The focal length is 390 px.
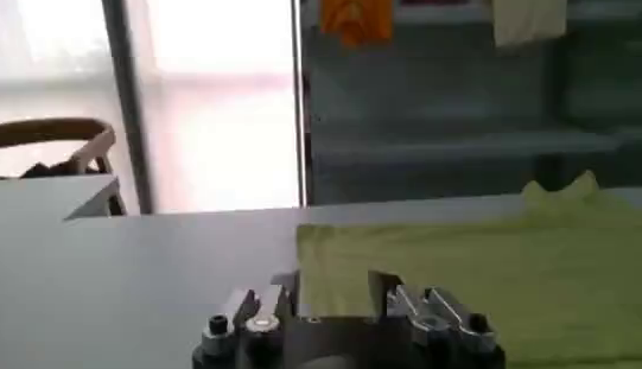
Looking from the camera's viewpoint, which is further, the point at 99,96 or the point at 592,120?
the point at 99,96

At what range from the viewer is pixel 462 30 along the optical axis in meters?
1.364

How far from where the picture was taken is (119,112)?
161.2 cm

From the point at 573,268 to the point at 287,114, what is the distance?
1.325 metres

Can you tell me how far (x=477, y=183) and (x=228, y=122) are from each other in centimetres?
102.6

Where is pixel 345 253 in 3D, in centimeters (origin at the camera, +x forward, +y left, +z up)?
(42.8, -2.7, -7.5)

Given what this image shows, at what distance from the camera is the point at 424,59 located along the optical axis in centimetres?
138.7

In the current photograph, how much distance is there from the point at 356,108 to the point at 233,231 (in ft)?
3.365

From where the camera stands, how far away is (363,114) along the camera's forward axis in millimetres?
1434

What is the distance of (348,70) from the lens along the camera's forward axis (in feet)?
4.522

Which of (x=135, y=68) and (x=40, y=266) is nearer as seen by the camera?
(x=40, y=266)

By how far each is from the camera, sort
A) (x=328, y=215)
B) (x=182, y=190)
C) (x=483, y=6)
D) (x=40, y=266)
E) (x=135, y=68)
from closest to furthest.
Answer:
(x=40, y=266)
(x=328, y=215)
(x=483, y=6)
(x=135, y=68)
(x=182, y=190)

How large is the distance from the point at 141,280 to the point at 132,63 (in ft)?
4.646

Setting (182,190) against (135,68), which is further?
(182,190)

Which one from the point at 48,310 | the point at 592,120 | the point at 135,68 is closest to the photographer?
the point at 48,310

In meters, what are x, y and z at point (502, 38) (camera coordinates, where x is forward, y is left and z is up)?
(1.024, -0.472, 0.380)

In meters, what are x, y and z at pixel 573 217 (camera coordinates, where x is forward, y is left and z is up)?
(0.497, -0.318, -0.042)

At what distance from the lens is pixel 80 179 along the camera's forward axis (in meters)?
0.692

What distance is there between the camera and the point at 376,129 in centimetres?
128.9

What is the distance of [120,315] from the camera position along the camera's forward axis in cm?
33.6

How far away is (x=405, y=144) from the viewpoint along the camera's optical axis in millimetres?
1133

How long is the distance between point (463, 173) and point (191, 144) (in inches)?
43.67

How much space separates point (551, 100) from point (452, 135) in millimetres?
533
